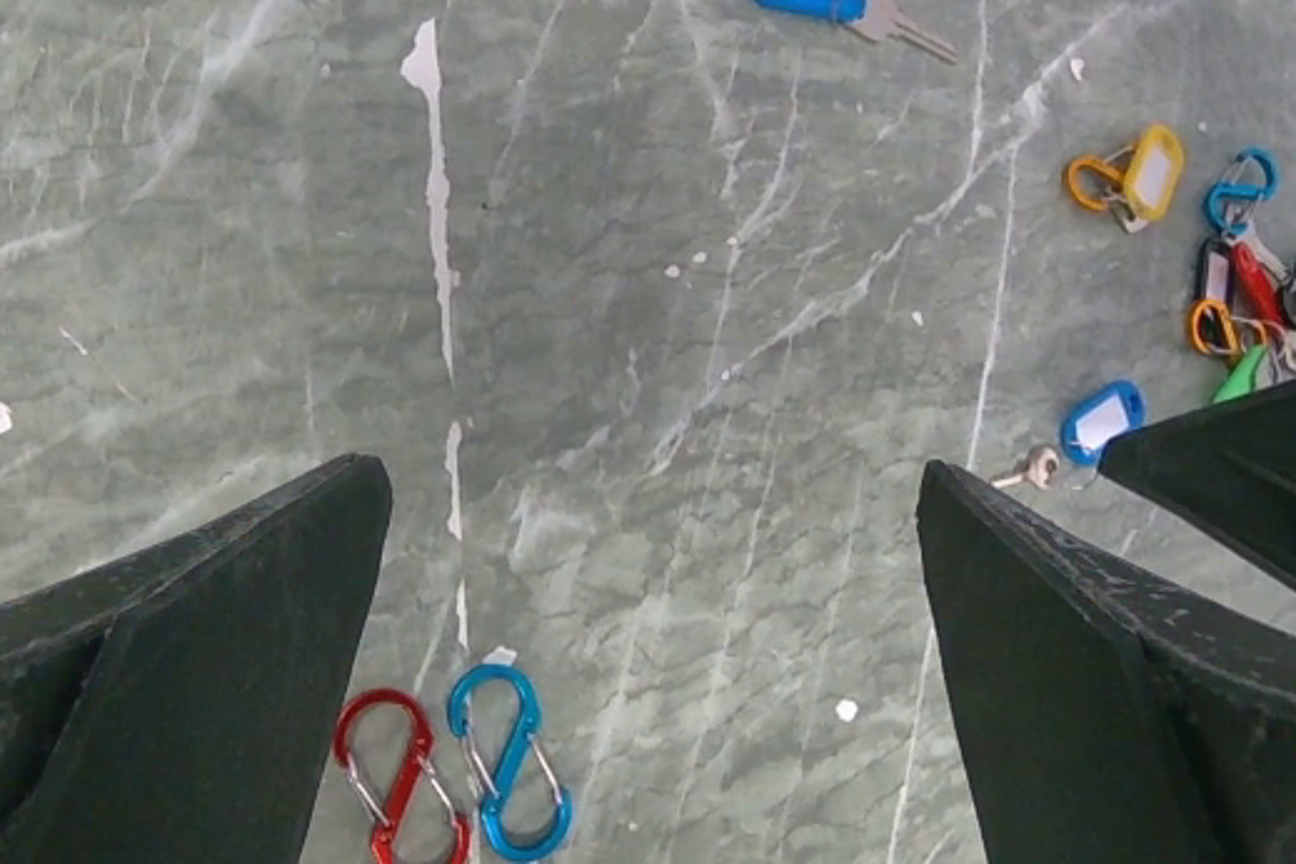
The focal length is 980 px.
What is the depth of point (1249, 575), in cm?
39.7
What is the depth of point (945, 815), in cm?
31.2
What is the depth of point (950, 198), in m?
0.35
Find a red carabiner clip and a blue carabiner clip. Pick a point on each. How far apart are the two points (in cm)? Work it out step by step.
Red carabiner clip: pixel (388, 810), depth ≈ 23.6 cm
Blue carabiner clip: pixel (523, 740), depth ≈ 25.2 cm
Gap across the image ≈ 3.2 cm
Depth gap = 25.2 − 23.6 = 1.6 cm
Total distance = √(gap across the image² + depth gap²) = √(3.2² + 1.6²) = 3.6 cm
